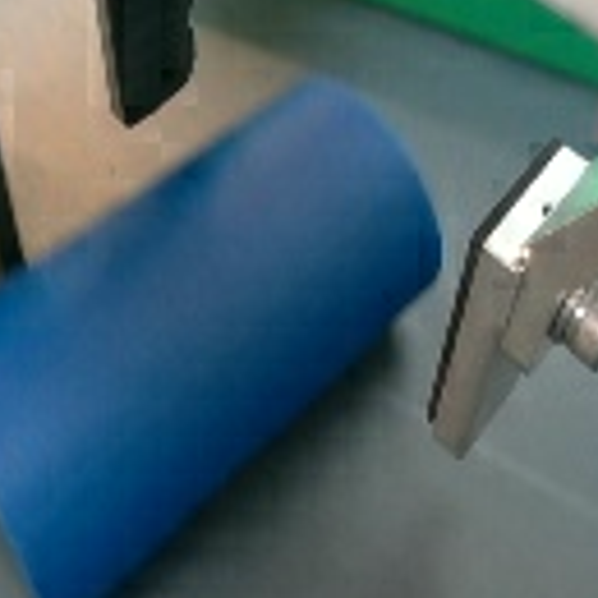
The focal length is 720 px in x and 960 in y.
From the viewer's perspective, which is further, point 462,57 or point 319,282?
point 462,57

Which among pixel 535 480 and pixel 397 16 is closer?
pixel 535 480

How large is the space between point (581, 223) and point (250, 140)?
0.237ft

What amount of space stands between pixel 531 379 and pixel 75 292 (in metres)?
0.107

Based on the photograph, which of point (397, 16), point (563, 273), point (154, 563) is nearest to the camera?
point (563, 273)

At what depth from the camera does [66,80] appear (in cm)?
21.4

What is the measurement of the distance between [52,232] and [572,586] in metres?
0.138

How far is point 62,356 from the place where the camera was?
12.1cm

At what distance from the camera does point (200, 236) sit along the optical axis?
5.36 inches

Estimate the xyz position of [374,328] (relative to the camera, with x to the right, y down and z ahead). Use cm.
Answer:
(1.6, 0.5, 15.3)

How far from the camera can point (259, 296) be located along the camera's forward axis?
135 millimetres

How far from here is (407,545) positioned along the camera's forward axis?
14.9 centimetres

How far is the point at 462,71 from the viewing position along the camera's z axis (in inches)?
9.13

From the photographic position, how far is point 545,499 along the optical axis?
0.517 ft

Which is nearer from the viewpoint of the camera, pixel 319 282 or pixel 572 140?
pixel 319 282

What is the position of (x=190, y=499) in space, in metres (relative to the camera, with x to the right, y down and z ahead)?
(-0.020, 0.028, 0.130)

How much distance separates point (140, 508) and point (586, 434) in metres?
0.104

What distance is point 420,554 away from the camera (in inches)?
5.84

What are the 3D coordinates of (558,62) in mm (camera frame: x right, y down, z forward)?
(81, -55, 234)

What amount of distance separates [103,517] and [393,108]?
0.138 meters

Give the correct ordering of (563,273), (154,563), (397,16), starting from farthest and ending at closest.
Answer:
(397,16)
(154,563)
(563,273)

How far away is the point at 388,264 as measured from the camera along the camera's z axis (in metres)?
0.151

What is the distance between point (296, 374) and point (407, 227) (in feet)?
0.114
